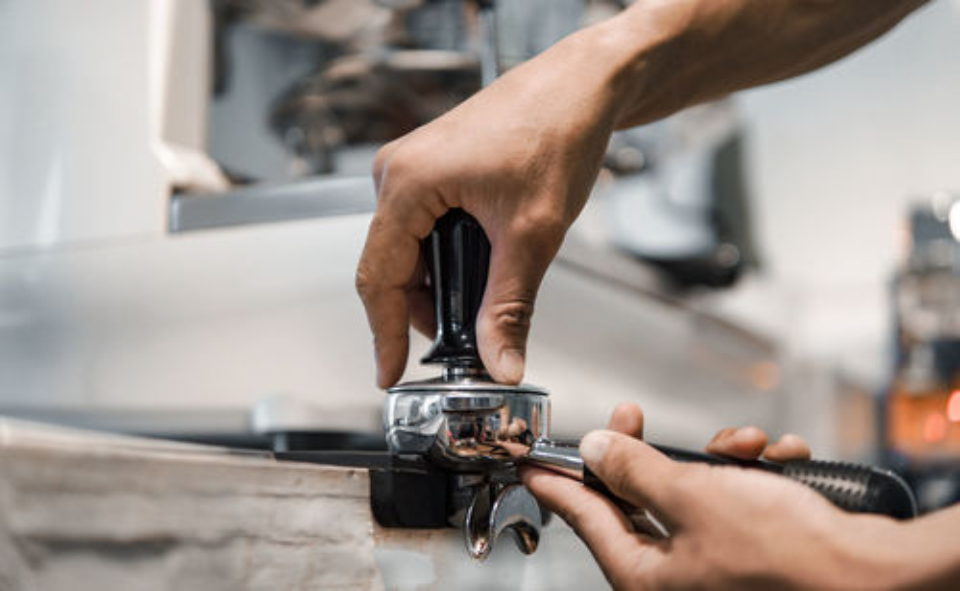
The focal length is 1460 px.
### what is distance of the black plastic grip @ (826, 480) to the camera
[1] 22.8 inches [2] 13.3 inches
1

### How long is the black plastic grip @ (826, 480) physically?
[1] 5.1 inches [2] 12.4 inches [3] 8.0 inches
1

